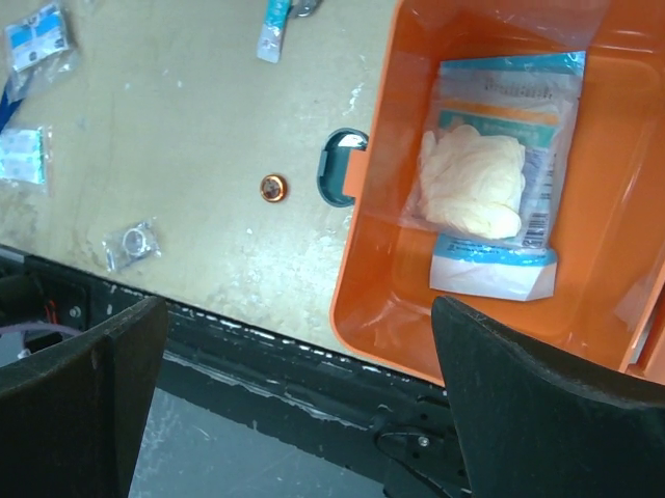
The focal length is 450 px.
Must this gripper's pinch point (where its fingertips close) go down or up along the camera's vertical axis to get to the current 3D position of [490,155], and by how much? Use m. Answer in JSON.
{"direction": "up", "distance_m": 0.085}

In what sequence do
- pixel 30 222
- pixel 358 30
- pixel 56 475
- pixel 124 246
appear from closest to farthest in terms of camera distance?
pixel 56 475
pixel 358 30
pixel 124 246
pixel 30 222

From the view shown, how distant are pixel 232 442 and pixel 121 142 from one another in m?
0.356

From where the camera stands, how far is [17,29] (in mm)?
506

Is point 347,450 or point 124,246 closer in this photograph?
point 347,450

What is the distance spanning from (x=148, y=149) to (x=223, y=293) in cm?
17.5

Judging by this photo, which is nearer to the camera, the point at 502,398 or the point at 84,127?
the point at 502,398

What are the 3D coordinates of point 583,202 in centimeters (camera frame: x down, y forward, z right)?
(-3.3, 33.2, 17.8)

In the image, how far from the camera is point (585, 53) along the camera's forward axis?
31.5 centimetres

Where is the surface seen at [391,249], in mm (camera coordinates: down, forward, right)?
(1, 370, 47)

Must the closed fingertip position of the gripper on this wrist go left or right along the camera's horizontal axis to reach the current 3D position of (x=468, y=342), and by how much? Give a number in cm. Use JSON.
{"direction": "right", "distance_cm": 4.6}

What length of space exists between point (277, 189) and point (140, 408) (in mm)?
315

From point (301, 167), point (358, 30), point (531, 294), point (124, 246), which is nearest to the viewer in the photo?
point (531, 294)

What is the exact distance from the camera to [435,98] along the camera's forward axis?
0.348m

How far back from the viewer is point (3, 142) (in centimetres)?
56.0

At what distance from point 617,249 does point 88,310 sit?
0.556m

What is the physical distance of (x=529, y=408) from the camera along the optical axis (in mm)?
88

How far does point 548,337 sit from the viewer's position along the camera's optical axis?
35.4 centimetres

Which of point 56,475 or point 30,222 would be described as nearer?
point 56,475

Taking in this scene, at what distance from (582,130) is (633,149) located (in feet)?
0.112

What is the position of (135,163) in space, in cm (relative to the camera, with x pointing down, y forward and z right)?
(-9.4, 48.5, -21.7)

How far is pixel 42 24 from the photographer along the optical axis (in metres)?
0.486

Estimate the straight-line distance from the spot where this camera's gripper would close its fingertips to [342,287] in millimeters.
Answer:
135

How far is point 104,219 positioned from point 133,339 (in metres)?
0.462

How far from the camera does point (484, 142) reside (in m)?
0.337

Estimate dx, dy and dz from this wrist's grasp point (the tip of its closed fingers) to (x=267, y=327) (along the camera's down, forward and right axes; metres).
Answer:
(0.062, 0.307, -0.055)

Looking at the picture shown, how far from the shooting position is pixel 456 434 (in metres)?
0.392
